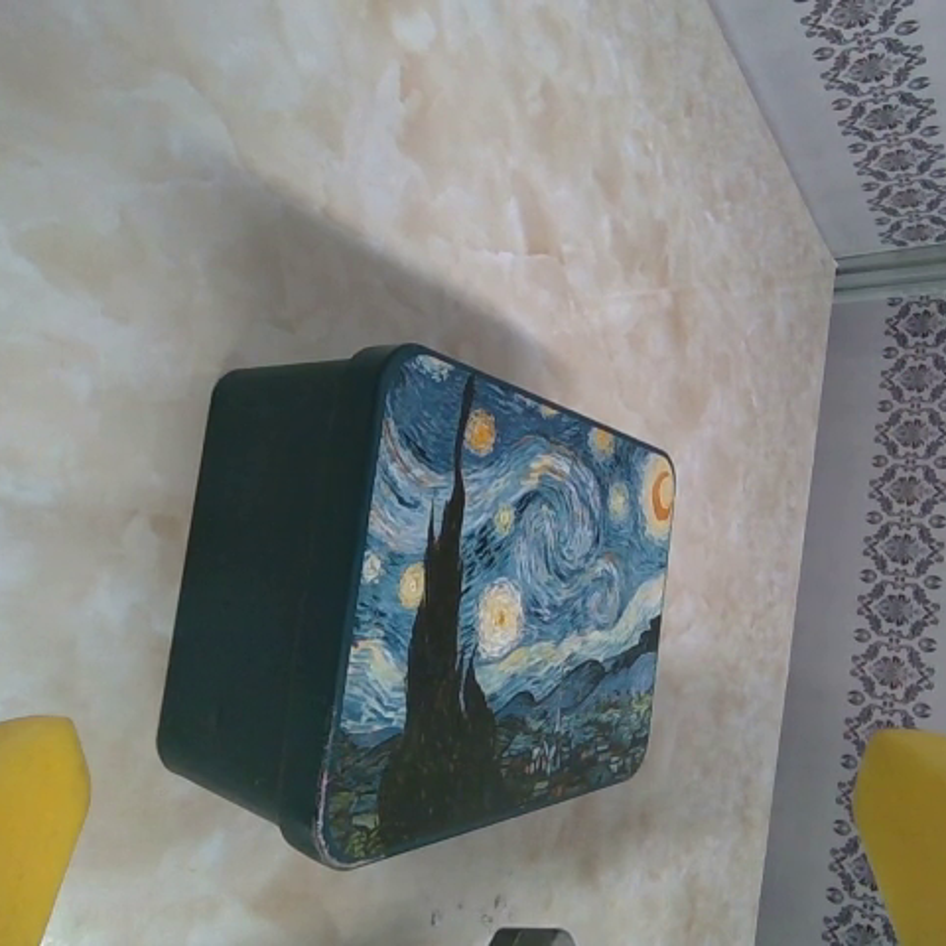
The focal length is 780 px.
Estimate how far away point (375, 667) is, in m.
0.188
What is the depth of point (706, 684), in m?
0.552
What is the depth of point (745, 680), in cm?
62.1
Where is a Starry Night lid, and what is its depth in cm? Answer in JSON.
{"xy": [509, 611], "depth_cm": 23.0}
